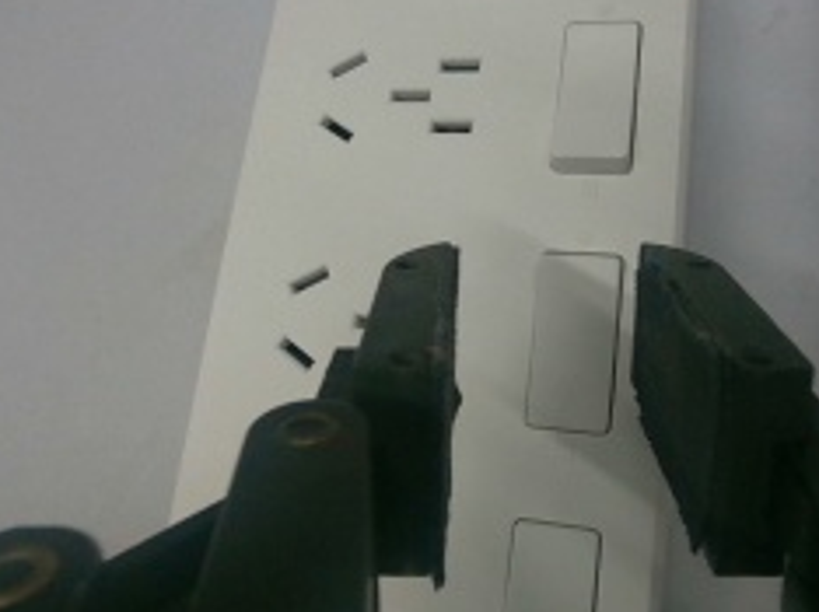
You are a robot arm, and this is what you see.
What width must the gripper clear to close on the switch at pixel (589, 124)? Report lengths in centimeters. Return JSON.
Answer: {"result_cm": 1.3}
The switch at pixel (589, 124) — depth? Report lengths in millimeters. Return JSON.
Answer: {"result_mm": 133}
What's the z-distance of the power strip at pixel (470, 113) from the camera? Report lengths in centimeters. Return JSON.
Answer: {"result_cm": 14.0}
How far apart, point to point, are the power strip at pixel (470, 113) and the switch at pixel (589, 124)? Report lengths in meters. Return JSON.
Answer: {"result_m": 0.022}
